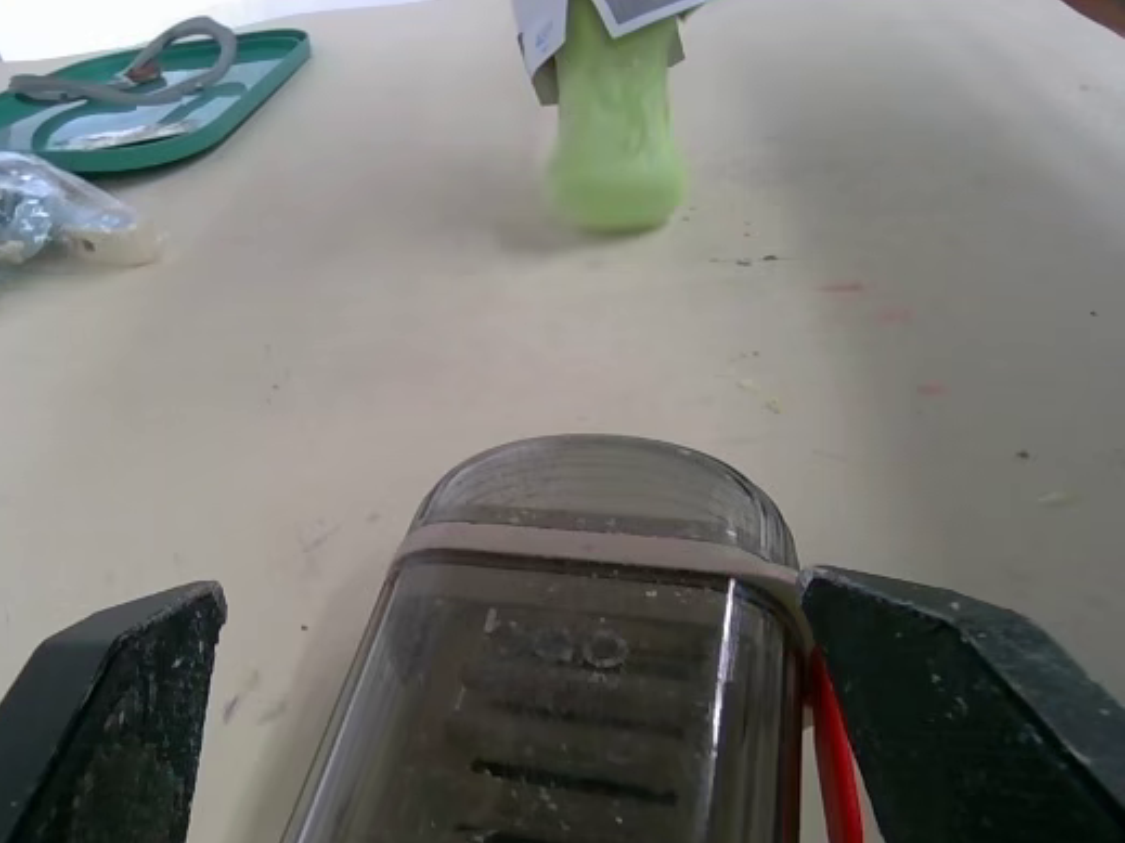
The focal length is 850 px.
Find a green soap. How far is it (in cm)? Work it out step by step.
Position in the image: (616, 176)
Opposite edges: (560, 114), (668, 114)
Apparent size = 668 - 560 = 108 px
Actual size ~ 3.4 cm
Distance = focal length * actual size / apparent size = 850 * 3.4 / 108 = 26.8 cm
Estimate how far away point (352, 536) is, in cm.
19.6
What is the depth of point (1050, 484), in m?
0.169
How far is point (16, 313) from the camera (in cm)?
32.7
